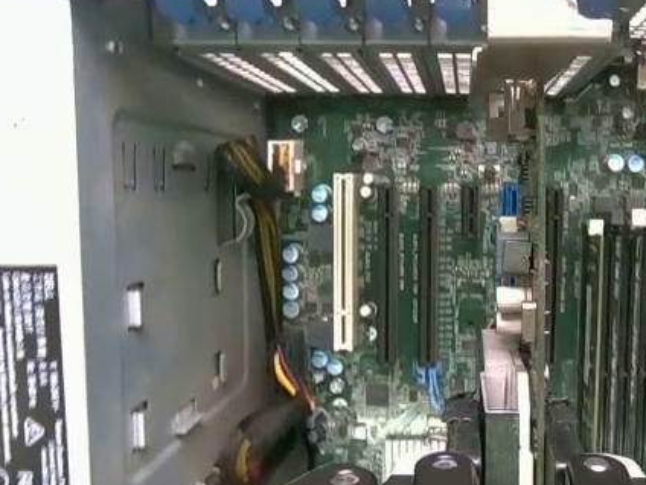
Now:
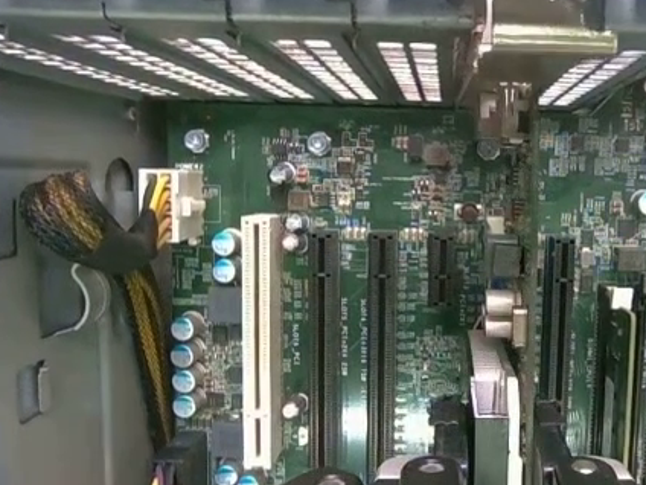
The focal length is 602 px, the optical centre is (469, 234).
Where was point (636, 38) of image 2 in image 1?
[579, 45]
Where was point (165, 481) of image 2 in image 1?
[284, 352]
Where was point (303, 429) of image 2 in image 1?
[373, 328]
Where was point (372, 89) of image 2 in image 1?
[424, 85]
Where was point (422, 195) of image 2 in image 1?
[456, 160]
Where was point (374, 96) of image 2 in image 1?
[424, 90]
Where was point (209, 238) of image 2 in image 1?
[308, 191]
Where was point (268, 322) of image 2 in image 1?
[351, 248]
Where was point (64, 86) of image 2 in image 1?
[229, 85]
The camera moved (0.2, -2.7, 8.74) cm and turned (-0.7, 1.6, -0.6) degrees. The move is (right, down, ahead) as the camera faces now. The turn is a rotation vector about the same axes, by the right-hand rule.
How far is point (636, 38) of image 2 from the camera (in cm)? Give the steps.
Match in image 1: (579, 45)
Lens distortion: small
With the camera's turn undone = (579, 45) rotated by (0.7, -1.6, 0.6) degrees = (564, 39)
Disparity in x = 564 − 636 = -72 px
Pixels from centre = 564 − 469 = 95 px
Depth = (focal length × move right − pixels from centre × move ahead) / disparity = (602 × 0.2 − 95 × 8.74) / (-72) = (120.4 − 830.3) / (-72) = -709.9 / (-72) = 9.9 cm
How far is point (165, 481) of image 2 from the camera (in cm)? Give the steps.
Match in image 1: (284, 352)
Lens distortion: small
With the camera's turn undone = (284, 352) rotated by (0.7, -1.6, 0.6) degrees = (265, 343)
Disparity in y = 343 − 481 = -138 px
Pixels from centre = 343 − 234 = 109 px
Depth = (focal length × move down − pixels from centre × move ahead) / disparity = (602 × (-2.7) − 109 × 8.74) / (-138) = (-1625.4 − 952.66) / (-138) = -2578.06 / (-138) = 18.7 cm
